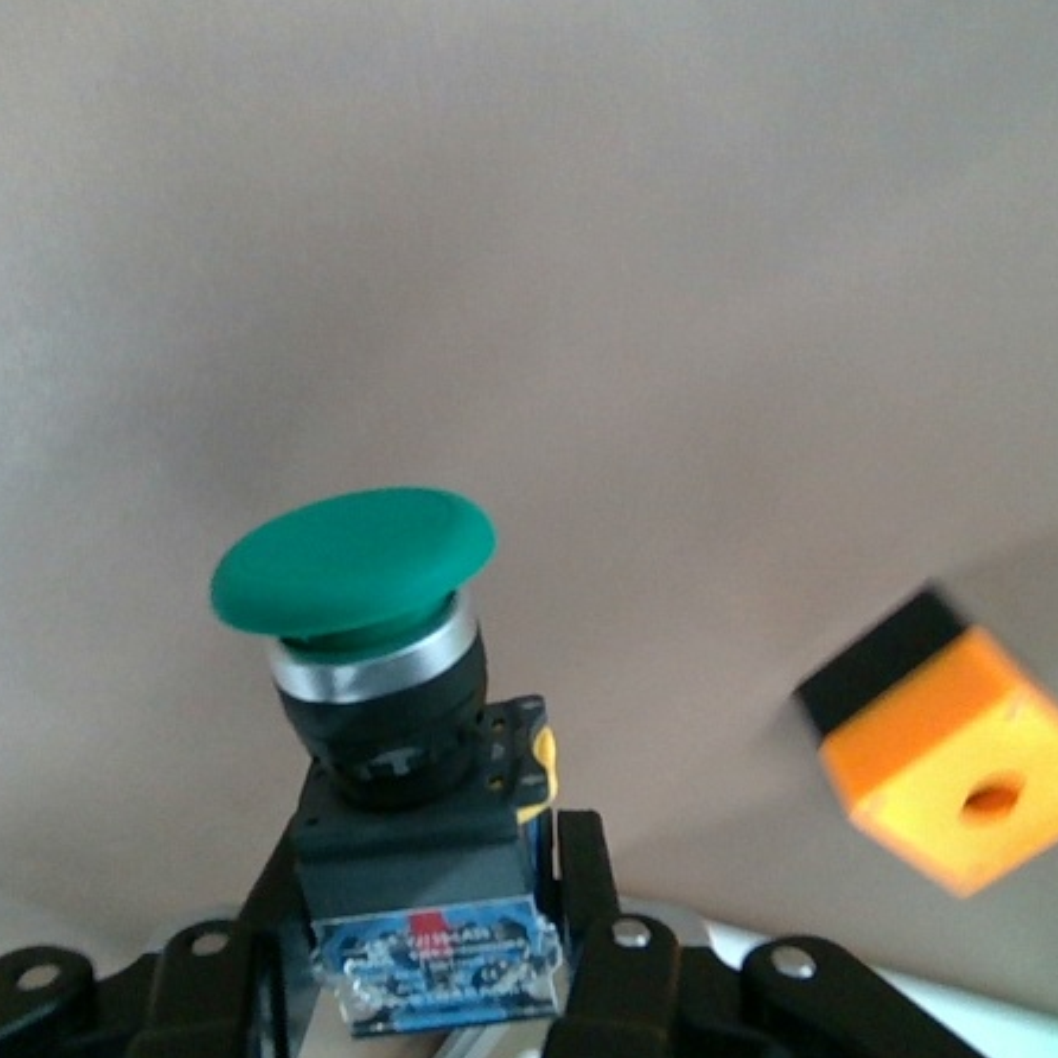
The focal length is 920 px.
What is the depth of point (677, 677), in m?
0.374
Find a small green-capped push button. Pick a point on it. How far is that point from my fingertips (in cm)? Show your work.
Where the fingertips would meet: at (443, 857), depth ≈ 16.4 cm
Small green-capped push button: at (347, 572), depth ≈ 12.4 cm
Ahead = object depth - fingertip depth = 12.4 - 16.4 = -4.0 cm
Right of the fingertips ≈ -1.0 cm
Down from the fingertips ≈ -5.3 cm
Straight-line distance = √(ahead² + right² + down²) = √((-4.0)² + (-1.0)² + (-5.3)²) = 6.7 cm
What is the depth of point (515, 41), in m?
0.247
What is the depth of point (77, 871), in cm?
41.0
